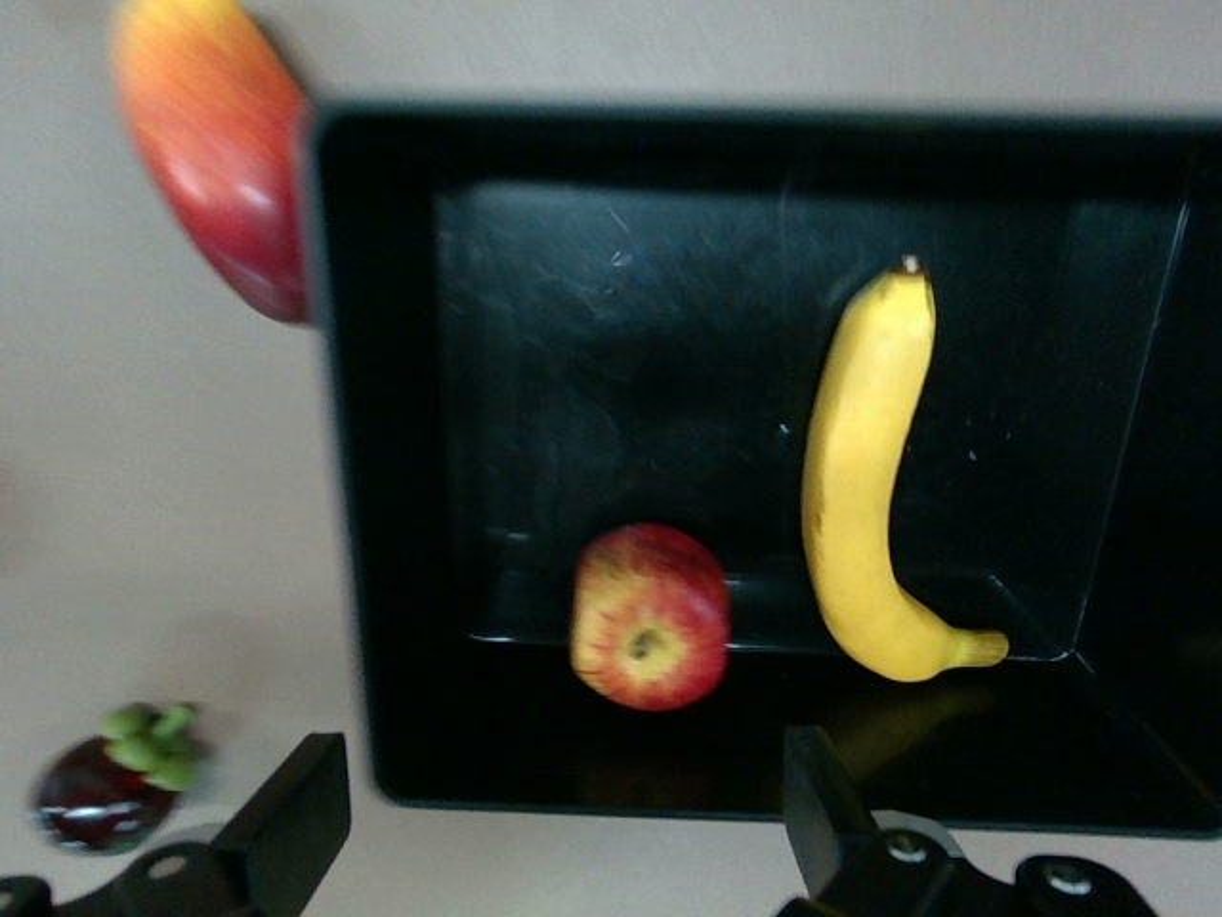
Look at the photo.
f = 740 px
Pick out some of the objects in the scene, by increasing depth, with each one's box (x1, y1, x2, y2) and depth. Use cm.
red apple: [113, 0, 309, 323], 24.3 cm
yellow banana: [802, 256, 1008, 682], 27.9 cm
red apple: [571, 523, 729, 711], 28.8 cm
black plastic bin: [309, 105, 1222, 835], 31.6 cm

